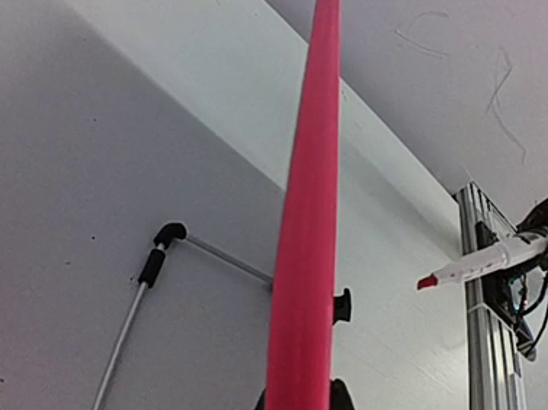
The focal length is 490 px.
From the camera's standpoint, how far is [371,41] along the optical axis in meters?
0.75

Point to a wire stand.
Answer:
[151, 268]

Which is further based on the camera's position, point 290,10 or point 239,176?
point 290,10

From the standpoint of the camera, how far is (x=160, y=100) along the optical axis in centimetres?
42.0

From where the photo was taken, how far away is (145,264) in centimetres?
31.8

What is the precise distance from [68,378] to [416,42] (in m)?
0.69

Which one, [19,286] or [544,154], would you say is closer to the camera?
[19,286]

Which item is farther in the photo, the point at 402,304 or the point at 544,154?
the point at 544,154

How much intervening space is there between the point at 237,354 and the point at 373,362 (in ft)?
0.50

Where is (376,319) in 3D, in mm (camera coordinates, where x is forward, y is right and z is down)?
(461, 97, 111)

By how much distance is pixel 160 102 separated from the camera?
41.9 centimetres

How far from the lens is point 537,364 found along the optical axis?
65.4cm

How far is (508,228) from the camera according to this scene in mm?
856

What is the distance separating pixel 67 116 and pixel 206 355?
19.4cm

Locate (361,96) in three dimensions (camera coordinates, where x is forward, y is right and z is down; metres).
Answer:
(0.806, 0.147, -0.181)

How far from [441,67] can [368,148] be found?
209 mm

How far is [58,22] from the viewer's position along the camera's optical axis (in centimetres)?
37.6

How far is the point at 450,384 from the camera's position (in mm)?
485
